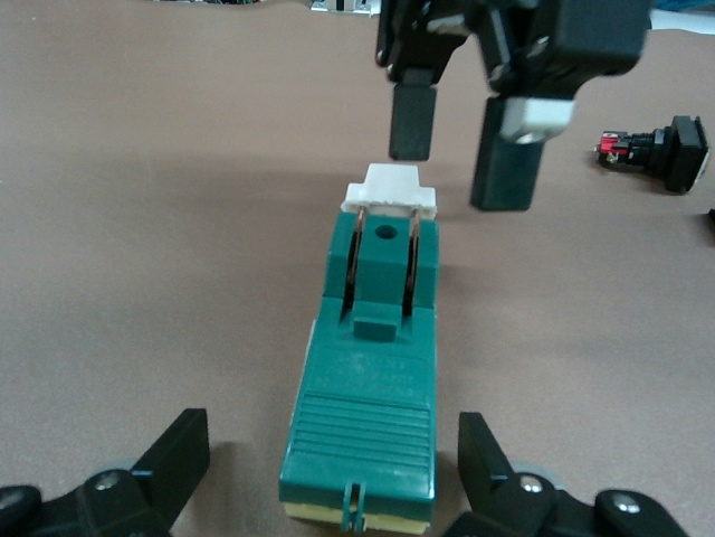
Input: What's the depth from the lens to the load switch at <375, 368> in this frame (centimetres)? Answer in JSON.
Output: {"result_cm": 14.2}
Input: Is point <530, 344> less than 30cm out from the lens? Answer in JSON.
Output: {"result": true}
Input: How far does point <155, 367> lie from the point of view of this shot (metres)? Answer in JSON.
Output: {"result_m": 0.173}
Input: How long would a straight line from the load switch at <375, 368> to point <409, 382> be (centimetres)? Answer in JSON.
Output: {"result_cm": 1.2}
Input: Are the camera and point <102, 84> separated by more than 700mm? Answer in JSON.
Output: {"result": false}
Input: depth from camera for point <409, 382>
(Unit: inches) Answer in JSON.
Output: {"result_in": 5.5}
